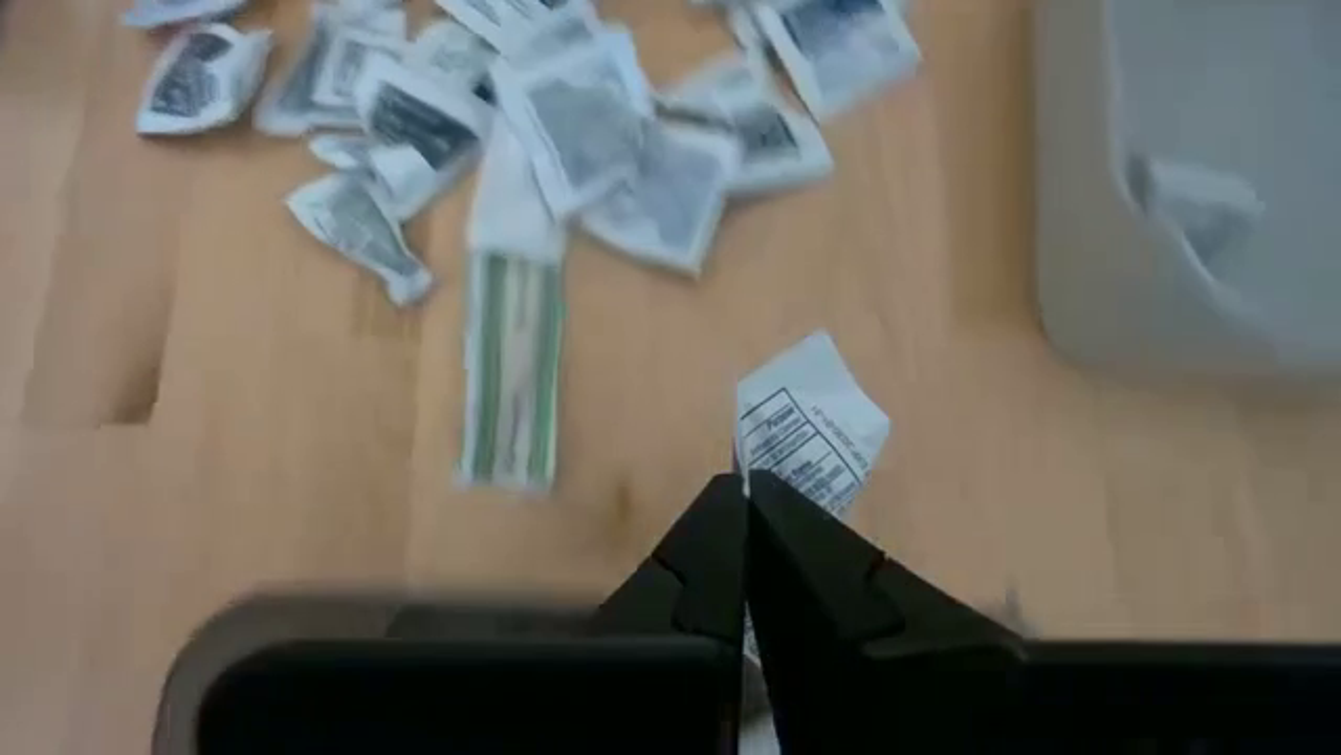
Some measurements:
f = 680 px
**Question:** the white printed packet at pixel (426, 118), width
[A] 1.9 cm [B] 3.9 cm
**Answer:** B

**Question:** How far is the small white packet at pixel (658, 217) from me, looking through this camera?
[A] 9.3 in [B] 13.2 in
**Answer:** A

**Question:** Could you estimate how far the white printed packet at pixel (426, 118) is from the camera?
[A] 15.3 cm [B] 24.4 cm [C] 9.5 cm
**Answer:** B

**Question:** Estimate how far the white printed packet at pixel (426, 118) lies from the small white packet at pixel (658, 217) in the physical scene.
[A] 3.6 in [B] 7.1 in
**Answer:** A

